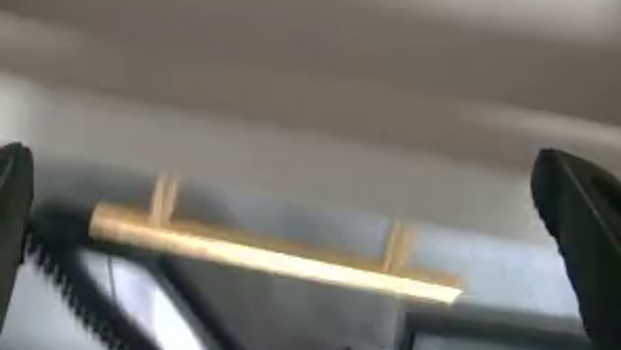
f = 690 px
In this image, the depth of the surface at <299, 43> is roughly 354 mm.
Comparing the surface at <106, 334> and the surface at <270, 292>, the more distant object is the surface at <270, 292>.
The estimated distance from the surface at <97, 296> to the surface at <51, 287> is 39 mm.
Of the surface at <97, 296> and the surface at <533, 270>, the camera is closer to the surface at <97, 296>.
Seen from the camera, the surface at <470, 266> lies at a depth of 763 mm.
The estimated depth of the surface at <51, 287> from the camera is 507 mm.
